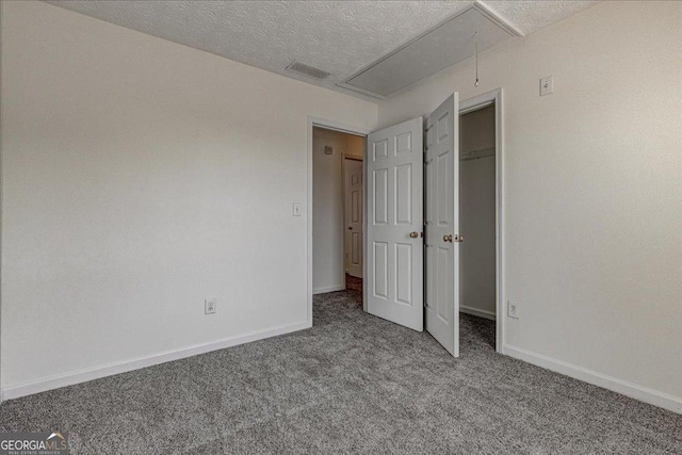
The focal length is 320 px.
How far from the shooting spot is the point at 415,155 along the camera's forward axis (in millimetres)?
3027

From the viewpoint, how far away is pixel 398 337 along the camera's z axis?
112 inches

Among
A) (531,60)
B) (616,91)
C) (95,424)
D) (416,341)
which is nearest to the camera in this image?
(95,424)

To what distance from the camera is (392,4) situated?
196 cm

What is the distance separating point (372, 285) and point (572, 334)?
185 centimetres

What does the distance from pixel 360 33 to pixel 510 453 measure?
2.58m

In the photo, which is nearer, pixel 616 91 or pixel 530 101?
pixel 616 91

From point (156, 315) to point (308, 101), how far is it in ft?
7.41

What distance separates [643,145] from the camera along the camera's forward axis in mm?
1830

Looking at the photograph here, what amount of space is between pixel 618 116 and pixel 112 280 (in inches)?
133

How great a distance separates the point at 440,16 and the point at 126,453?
291cm

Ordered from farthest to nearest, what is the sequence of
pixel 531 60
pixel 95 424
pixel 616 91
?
pixel 531 60 → pixel 616 91 → pixel 95 424

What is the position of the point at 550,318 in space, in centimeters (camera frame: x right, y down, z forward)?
(145, 63, 222)

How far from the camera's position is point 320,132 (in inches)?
183

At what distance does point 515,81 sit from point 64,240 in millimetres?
3266

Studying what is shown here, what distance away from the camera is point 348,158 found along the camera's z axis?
16.5 ft

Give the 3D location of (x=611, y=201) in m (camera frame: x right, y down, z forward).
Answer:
(1.64, -0.15, 1.95)

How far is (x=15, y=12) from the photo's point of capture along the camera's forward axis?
74.3 inches

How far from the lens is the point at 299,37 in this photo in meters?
2.32

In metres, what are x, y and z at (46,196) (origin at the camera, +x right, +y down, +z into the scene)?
(-1.80, -0.19, 1.97)

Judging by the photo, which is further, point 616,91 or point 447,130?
point 447,130

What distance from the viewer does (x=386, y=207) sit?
3334mm

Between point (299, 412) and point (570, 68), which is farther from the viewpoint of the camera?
point (570, 68)
